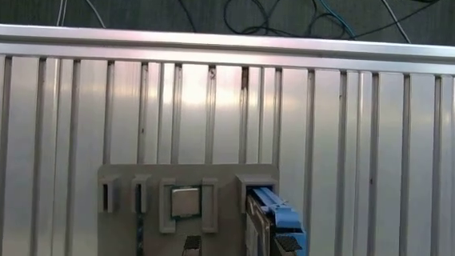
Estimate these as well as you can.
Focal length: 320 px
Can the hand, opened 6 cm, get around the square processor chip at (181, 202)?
Yep.

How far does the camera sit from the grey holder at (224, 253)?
About 36.4 cm.

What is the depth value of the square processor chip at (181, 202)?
About 35.5 cm.

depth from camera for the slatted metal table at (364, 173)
About 38.3 cm.

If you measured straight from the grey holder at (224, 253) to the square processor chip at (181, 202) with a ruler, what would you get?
About 7.8 cm.

